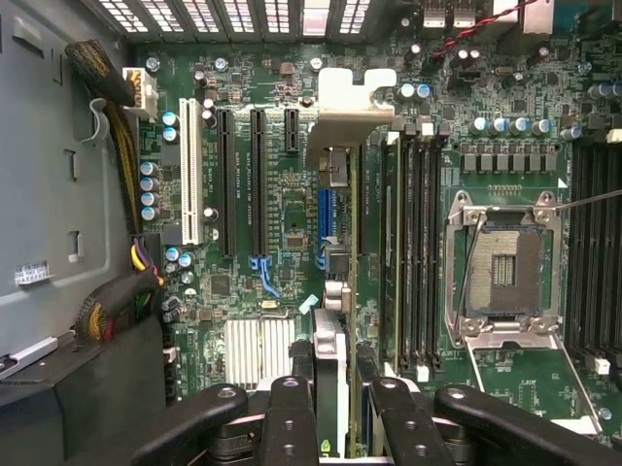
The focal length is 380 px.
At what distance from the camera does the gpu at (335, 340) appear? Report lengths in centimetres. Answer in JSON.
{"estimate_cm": 14}
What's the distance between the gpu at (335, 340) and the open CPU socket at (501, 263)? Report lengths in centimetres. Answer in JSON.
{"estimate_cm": 16}
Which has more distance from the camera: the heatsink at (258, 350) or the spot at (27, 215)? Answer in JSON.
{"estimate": "heatsink at (258, 350)"}
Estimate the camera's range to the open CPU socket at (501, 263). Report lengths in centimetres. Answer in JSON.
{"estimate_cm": 25}
